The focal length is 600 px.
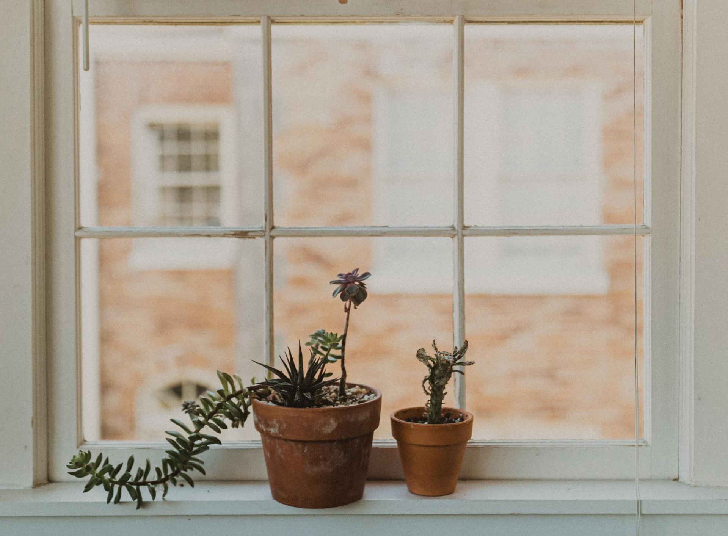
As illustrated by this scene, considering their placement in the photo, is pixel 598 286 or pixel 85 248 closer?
pixel 85 248

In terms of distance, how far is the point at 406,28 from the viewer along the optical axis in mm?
1319

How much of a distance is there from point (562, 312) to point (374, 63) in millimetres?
2310

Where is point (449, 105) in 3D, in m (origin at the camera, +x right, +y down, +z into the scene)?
(0.68, -1.29, 4.74)

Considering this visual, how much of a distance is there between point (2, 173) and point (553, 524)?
3.96 feet

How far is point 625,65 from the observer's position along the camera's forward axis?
4.52 m

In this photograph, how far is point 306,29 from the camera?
1283 millimetres

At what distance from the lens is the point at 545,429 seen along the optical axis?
4.25 meters

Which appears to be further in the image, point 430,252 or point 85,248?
point 430,252

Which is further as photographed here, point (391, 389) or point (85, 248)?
point (391, 389)

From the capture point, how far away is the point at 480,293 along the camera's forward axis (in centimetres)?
438

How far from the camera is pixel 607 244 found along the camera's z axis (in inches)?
174

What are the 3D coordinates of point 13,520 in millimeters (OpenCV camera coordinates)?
(-633, 456, 1077)

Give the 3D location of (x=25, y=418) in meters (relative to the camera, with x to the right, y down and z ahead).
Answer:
(-0.64, 0.29, 1.13)

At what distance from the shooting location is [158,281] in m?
4.39

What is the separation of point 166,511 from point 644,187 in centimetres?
110

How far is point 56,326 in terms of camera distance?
1173mm

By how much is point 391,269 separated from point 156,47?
2.42 metres

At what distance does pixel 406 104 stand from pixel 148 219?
218 centimetres

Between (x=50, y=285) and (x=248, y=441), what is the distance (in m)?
0.50

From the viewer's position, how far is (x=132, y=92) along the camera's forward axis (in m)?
4.68
